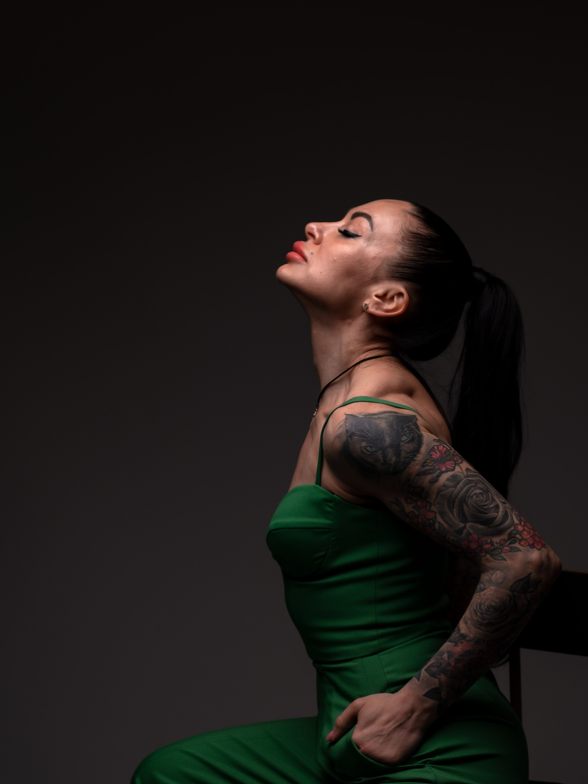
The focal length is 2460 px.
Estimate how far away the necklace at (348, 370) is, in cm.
335.0
